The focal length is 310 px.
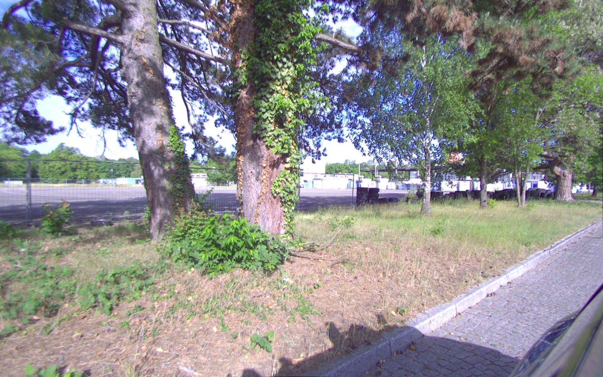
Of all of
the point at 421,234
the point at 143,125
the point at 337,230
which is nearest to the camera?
the point at 143,125

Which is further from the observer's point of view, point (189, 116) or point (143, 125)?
point (189, 116)

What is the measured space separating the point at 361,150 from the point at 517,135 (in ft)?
27.0

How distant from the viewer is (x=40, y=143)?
411 inches

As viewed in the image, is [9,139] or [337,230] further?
[9,139]

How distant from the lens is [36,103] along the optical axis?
970 centimetres

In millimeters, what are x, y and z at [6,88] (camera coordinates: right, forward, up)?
(-8372, 8969, 2668)

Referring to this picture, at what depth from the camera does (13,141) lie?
32.9 ft

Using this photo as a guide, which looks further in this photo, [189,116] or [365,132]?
[365,132]

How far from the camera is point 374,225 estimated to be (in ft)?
27.0

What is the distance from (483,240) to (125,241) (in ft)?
24.4

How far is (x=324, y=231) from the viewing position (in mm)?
7337

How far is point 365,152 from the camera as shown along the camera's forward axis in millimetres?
13257

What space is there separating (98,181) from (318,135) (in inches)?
326

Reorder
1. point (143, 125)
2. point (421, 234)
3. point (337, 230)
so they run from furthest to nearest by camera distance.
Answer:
point (337, 230) > point (421, 234) > point (143, 125)

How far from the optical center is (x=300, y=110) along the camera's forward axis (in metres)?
4.40

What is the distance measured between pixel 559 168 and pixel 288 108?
2821 cm

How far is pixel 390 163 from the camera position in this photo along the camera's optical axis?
13.1 metres

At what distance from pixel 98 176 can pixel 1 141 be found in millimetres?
2897

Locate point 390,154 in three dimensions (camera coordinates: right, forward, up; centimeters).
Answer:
(393, 1322, 123)

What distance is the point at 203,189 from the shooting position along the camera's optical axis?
1110 centimetres

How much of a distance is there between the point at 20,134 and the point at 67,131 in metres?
2.04

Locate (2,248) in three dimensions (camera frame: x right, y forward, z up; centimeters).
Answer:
(-478, 505, -99)
